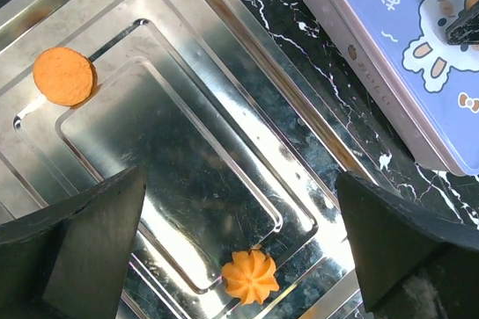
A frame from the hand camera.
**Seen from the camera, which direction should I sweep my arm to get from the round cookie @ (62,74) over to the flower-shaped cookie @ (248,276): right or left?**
right

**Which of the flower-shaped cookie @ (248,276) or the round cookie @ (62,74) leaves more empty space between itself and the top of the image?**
the flower-shaped cookie

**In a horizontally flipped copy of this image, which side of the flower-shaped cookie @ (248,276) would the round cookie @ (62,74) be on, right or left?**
right

